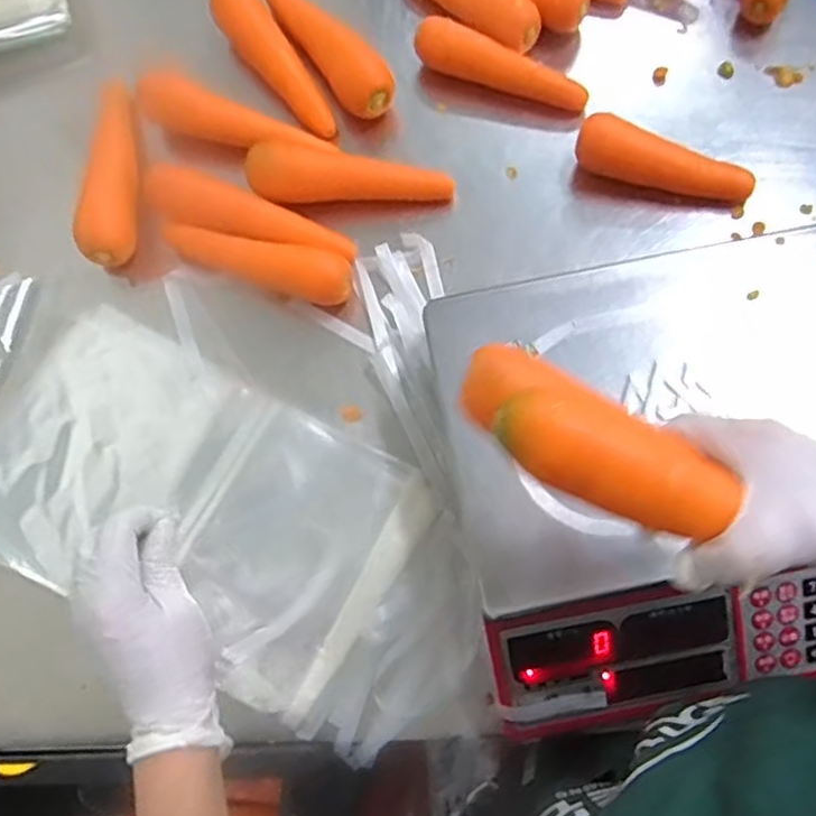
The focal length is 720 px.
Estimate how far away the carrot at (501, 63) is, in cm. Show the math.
Endpoints: (415, 34), (585, 107)
Physical span ≈ 16.3 cm
Span in the image = √((585 - 415)² + (107 - 34)²) = 185 px
Distance = focal length × physical span / span in the image = 720 × 16.3 / 185 = 63.4 cm
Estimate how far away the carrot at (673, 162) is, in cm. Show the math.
Endpoints: (578, 133), (745, 201)
Physical span ≈ 15.2 cm
Span in the image = √((745 - 578)² + (201 - 133)²) = 180 px
Distance = focal length × physical span / span in the image = 720 × 15.2 / 180 = 60.8 cm
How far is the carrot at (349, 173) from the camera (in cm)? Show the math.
Endpoints: (244, 165), (453, 198)
Physical span ≈ 18.2 cm
Span in the image = √((453 - 244)² + (198 - 165)²) = 212 px
Distance = focal length × physical span / span in the image = 720 × 18.2 / 212 = 61.8 cm
